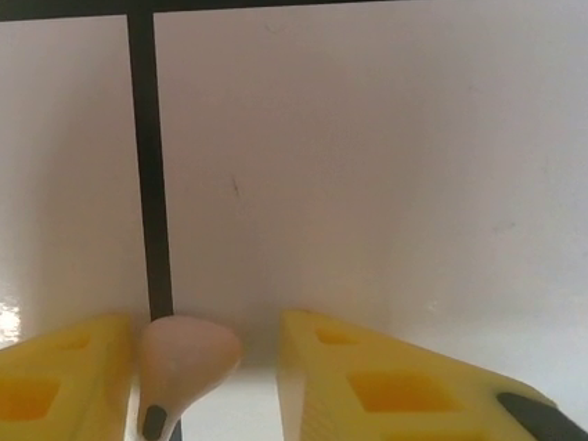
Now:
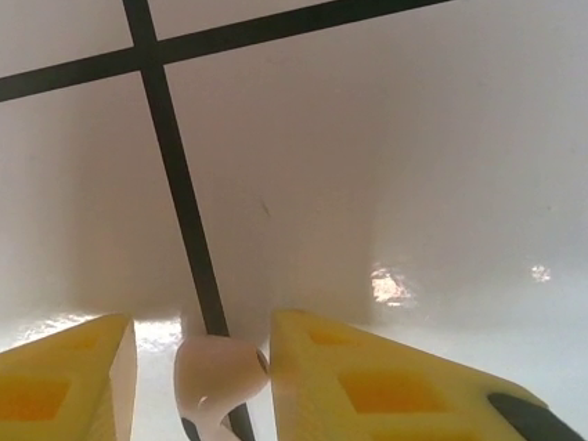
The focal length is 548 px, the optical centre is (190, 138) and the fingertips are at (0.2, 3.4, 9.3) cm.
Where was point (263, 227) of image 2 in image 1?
[231, 206]
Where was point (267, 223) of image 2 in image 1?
[236, 202]
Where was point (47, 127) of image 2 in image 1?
[11, 62]
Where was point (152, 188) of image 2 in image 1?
[118, 149]
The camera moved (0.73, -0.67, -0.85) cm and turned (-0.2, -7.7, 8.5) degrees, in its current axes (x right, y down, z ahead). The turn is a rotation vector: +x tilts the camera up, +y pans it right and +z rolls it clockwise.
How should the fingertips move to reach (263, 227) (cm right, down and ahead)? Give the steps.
Same point in image 1: (231, 206)
Lens distortion: small
Without the rotation = (231, 206) rotated by (0.2, 7.7, -8.5) degrees = (316, 193)
Shift in x = 316 - 263 = 53 px
Pixels from centre = 316 - 190 = 126 px
Depth = (focal length × move right - pixels from centre × move ahead) / shift = (548 × 0.73 - 126 × (-0.85)) / 53 = (400.04 - (-107.1)) / 53 = 507.14 / 53 = 9.6 cm
Right of the camera = (x - centre x) × depth / focal length = (263 - 190) × 9.6 / 548 = 1.3 cm
Down from the camera = (y - centre y) × depth / focal length = (227 - 138) × 9.6 / 548 = 1.6 cm
From the fingertips = (right, down, depth) - fingertips = (1.3, 1.6, 9.6) - (0.2, 3.4, 9.3) = (1.1, -1.8, 0.3) cm
Would closing now pinch that exact spot? maybe
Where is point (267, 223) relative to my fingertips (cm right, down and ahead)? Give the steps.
Same point in image 1: (236, 202)
Lens distortion: small
Without the rotation = (236, 202) rotated by (0.2, 7.7, -8.5) degrees = (320, 188)
Shift in x = 320 - 267 = 53 px
Pixels from centre = 320 - 190 = 130 px
Depth = (focal length × move right - pixels from centre × move ahead) / shift = (548 × 0.73 - 130 × (-0.85)) / 53 = (400.04 - (-110.5)) / 53 = 510.54 / 53 = 9.6 cm
Right of the camera = (x - centre x) × depth / focal length = (267 - 190) × 9.6 / 548 = 1.3 cm
Down from the camera = (y - centre y) × depth / focal length = (223 - 138) × 9.6 / 548 = 1.5 cm
From the fingertips = (right, down, depth) - fingertips = (1.3, 1.5, 9.6) - (0.2, 3.4, 9.3) = (1.1, -1.9, 0.3) cm
Would closing now pinch that exact spot? maybe
